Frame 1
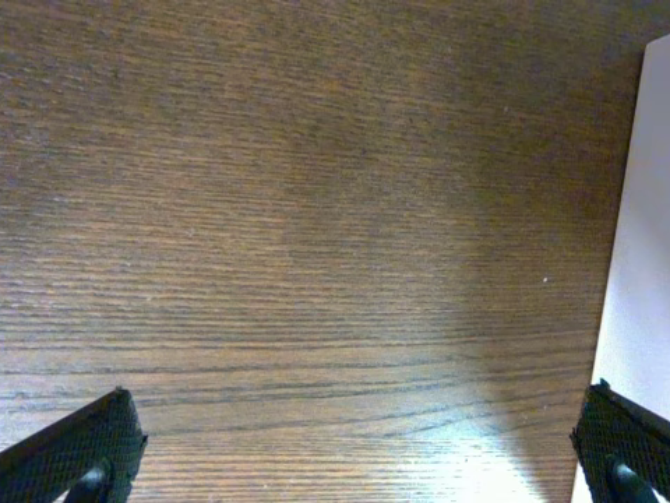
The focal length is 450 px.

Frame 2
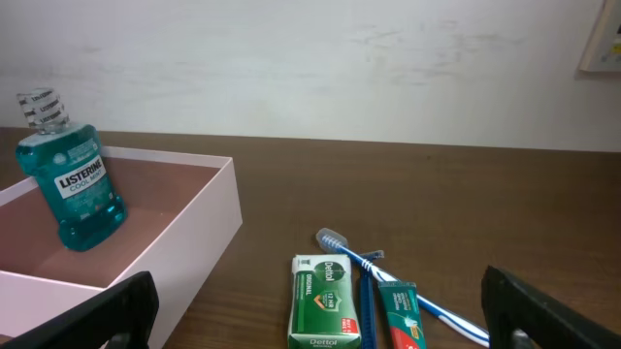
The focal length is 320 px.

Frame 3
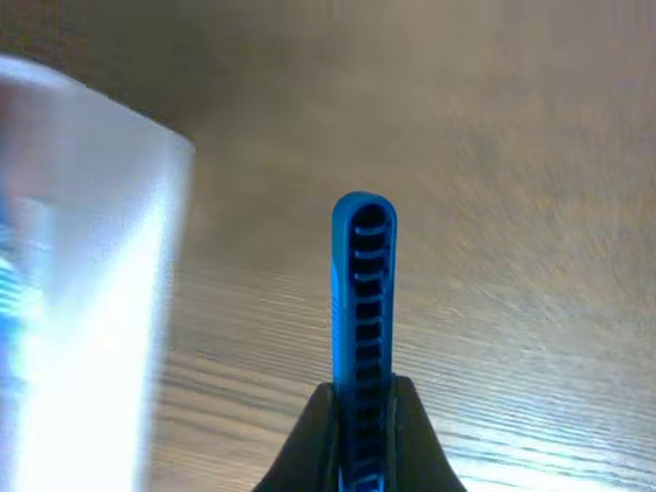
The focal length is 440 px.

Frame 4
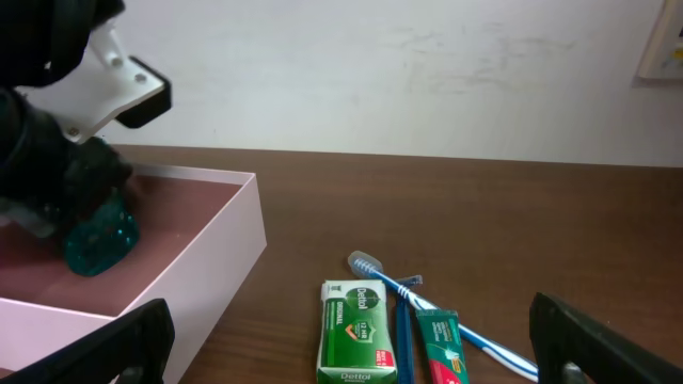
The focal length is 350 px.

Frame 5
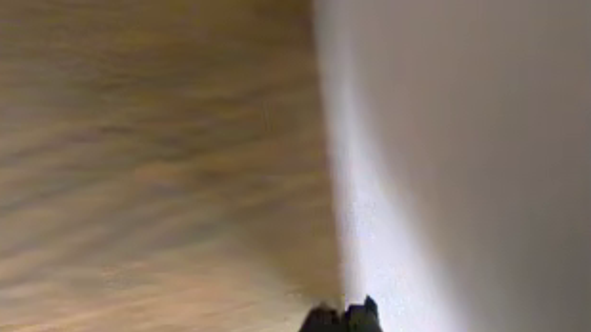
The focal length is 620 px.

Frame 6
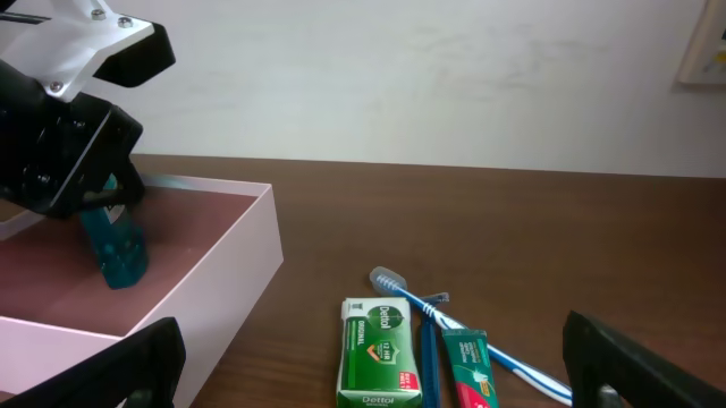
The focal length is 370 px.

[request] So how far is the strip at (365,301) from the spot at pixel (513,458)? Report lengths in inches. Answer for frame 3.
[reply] Measured in 3D, the distance from the strip at (365,301) to the spot at pixel (513,458) is 7.2 inches.
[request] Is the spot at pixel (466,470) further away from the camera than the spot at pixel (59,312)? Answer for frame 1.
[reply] Yes.
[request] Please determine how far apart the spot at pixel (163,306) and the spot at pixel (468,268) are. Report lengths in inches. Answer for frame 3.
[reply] A string stretched from the spot at pixel (163,306) to the spot at pixel (468,268) would measure 6.1 inches.
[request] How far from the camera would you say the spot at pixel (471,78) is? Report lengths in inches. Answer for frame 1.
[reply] The photo places the spot at pixel (471,78) at a depth of 5.8 inches.
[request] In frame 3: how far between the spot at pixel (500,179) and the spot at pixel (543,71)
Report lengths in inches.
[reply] distance from the spot at pixel (500,179) to the spot at pixel (543,71) is roughly 2.2 inches
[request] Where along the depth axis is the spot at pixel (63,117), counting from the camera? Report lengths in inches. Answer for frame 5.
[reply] Measured from the camera, the spot at pixel (63,117) is 5.4 inches away.
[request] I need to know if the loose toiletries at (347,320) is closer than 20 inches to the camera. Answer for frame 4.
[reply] Yes.
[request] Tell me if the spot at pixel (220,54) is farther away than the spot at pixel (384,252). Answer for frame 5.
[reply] No.
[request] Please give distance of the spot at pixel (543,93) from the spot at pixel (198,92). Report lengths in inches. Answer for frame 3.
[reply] The segment joining the spot at pixel (543,93) and the spot at pixel (198,92) has a length of 6.8 inches.
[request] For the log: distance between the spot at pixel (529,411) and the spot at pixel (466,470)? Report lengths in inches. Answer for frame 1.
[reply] As the crow flies, the spot at pixel (529,411) to the spot at pixel (466,470) is 1.3 inches.
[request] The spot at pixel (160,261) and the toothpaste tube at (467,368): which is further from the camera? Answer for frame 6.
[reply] Ranking the spot at pixel (160,261) and the toothpaste tube at (467,368) by depth, the farther comes out as the spot at pixel (160,261).
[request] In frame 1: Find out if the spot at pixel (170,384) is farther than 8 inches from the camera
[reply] No.
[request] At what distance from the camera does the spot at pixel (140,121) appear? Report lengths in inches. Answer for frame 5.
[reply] The photo places the spot at pixel (140,121) at a depth of 5.6 inches.
